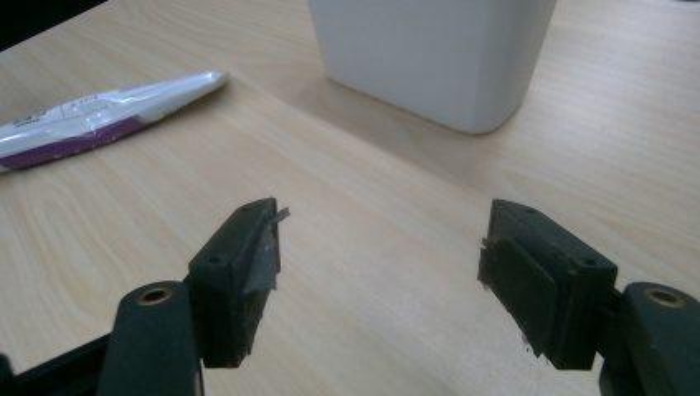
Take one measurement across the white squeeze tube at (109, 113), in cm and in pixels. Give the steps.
Real span ≈ 3.4 cm
Edges: (103, 92), (118, 138)
Span in the image = √((118 − 103)² + (138 − 92)²) = 48 px
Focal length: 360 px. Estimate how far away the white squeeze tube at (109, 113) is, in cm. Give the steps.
Distance = focal length × real span / span in the image = 360 × 3.4 / 48 = 25.5 cm
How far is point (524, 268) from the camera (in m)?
0.08
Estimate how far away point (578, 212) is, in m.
0.18
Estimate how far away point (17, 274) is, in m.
0.21
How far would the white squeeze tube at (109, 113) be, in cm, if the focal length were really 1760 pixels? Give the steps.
Distance = focal length × real span / span in the image = 1760 × 3.4 / 48 = 124.7 cm
